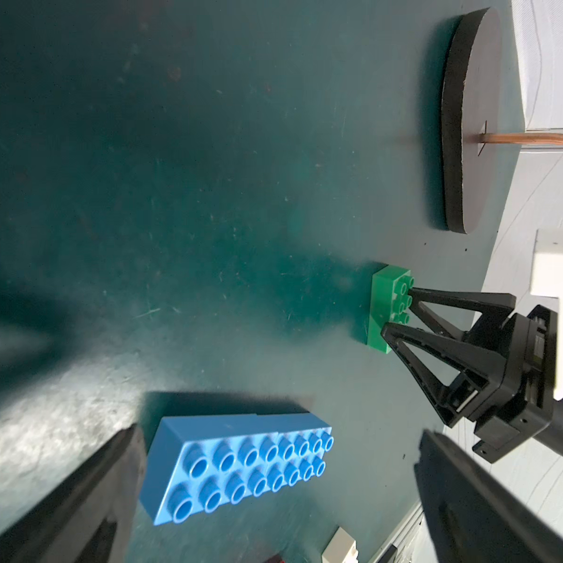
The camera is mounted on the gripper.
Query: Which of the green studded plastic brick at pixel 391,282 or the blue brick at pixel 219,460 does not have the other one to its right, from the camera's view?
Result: the green studded plastic brick
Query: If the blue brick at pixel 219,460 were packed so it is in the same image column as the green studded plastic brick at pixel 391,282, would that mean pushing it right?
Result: yes
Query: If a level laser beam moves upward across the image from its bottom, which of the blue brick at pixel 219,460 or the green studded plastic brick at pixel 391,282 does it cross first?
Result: the blue brick
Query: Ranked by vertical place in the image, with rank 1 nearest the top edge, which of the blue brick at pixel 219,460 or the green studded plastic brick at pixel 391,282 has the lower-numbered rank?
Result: the green studded plastic brick
